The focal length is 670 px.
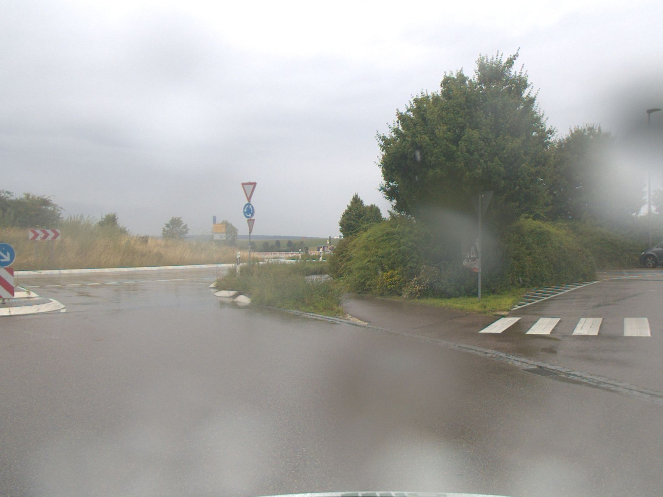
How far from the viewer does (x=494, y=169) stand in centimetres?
1692

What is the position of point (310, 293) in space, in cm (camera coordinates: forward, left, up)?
(1760, 54, -112)

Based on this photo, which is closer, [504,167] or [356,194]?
[504,167]

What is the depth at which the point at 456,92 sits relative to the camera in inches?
699

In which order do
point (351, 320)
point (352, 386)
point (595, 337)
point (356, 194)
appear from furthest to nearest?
point (356, 194), point (351, 320), point (595, 337), point (352, 386)

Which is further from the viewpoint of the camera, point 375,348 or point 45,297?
point 45,297

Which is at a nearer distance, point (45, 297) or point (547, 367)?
point (547, 367)

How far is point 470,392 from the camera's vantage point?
6936 millimetres

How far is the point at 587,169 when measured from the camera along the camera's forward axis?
35.4m

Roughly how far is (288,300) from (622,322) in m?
8.61

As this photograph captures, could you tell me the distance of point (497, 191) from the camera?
57.2ft

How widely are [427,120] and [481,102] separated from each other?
1.86 meters

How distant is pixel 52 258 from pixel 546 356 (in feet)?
105

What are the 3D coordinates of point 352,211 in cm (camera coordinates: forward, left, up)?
(7556, -237, 400)

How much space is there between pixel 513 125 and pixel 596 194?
66.4 feet

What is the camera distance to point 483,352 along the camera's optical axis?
981 cm

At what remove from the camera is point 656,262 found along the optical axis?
32281 mm

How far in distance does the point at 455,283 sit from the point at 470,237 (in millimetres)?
2444

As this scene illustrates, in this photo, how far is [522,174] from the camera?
16.8 meters

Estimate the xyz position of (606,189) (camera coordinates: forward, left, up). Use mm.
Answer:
(34736, -14528, 2967)

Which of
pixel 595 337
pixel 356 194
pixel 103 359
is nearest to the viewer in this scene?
pixel 103 359

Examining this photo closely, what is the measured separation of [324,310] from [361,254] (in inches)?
284

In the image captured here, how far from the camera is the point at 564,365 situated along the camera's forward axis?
845cm
